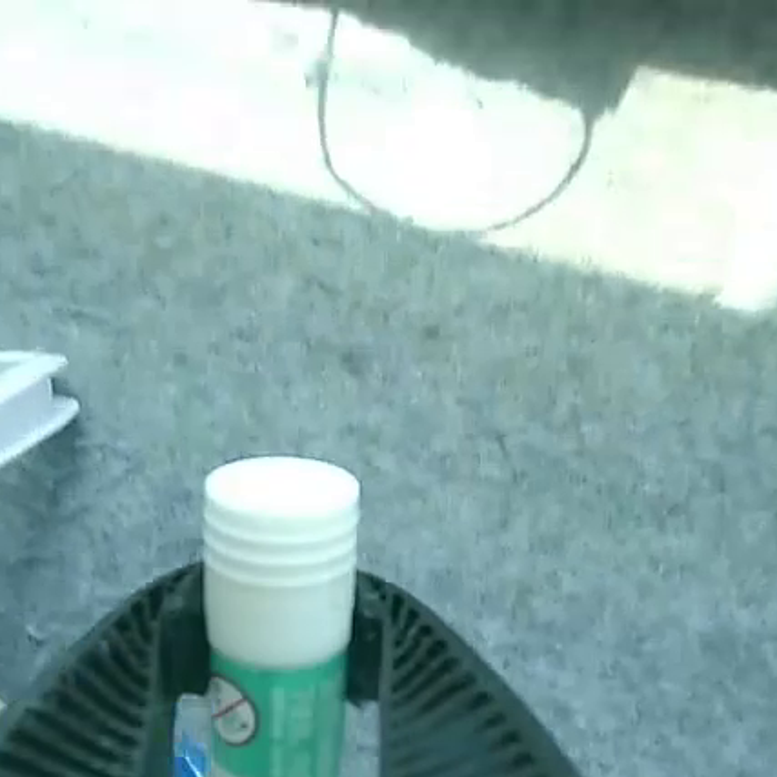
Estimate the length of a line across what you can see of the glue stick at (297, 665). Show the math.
Actual size ≈ 1.9 cm
Endpoints: (211, 665), (344, 665)
Size in the image = 344 − 211 = 133 px
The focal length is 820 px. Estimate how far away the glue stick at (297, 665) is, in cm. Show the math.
Depth = focal length × actual size ÷ size in the image = 820 × 1.9 ÷ 133 = 11.7 cm
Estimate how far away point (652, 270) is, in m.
0.275
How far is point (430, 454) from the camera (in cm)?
26.7
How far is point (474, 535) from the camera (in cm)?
25.9
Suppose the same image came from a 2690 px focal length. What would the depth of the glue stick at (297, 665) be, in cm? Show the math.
Depth = focal length × actual size ÷ size in the image = 2690 × 1.9 ÷ 133 = 38.4 cm
